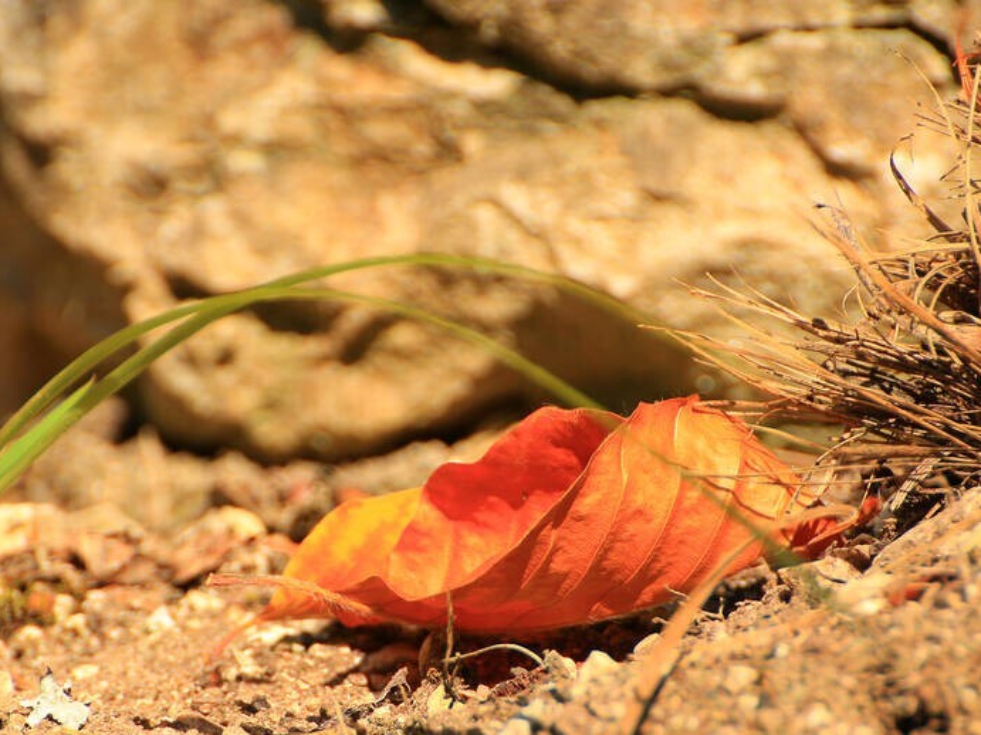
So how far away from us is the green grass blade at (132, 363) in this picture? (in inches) 7.6
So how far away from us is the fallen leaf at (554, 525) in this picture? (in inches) 8.0
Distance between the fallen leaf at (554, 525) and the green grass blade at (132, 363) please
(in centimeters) 5.5
